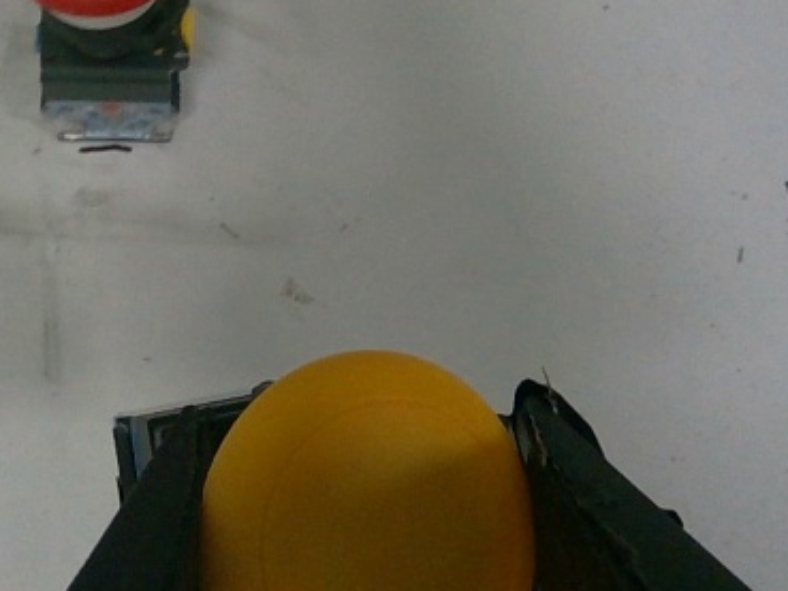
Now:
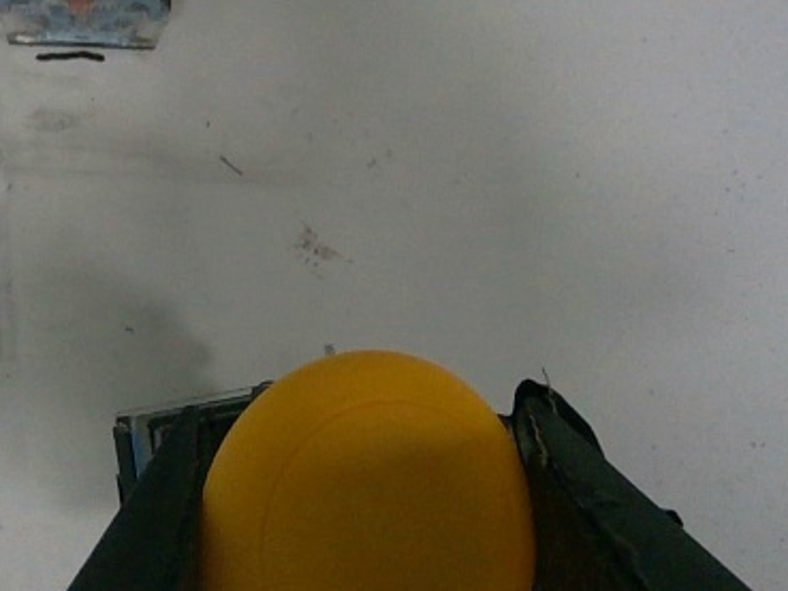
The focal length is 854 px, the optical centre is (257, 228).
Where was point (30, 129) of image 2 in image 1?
[75, 204]
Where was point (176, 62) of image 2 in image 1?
[187, 151]
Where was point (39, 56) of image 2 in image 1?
[81, 149]
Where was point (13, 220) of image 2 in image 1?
[60, 275]
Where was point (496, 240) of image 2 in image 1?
[447, 287]
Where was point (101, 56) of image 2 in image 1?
[129, 148]
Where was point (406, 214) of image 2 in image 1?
[372, 267]
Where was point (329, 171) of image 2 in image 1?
[309, 234]
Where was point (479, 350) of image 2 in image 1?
hidden
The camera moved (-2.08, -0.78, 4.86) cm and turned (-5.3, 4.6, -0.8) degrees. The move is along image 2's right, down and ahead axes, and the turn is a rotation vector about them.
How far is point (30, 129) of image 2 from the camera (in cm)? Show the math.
In image 1: (75, 204)
Lens distortion: small
Corrected for the turn = (75, 204) rotated by (5.3, -4.6, 0.8) degrees = (1, 120)
Parallax in x = 1 − 30 = -29 px
Pixels from centre = 1 − 257 = -256 px
Depth = (focal length × move right − pixels from centre × move ahead) / parallax = (854 × (-2.08) − (-256) × 4.86) / (-29) = (-1776.32 − (-1244.16)) / (-29) = -532.16 / (-29) = 18.4 cm
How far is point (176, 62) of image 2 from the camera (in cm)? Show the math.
In image 1: (187, 151)
Lens distortion: small
Corrected for the turn = (187, 151) rotated by (5.3, -4.6, 0.8) degrees = (118, 68)
Parallax in x = 118 − 176 = -58 px
Pixels from centre = 118 − 257 = -139 px
Depth = (focal length × move right − pixels from centre × move ahead) / parallax = (854 × (-2.08) − (-139) × 4.86) / (-58) = (-1776.32 − (-675.54)) / (-58) = -1100.78 / (-58) = 19.0 cm
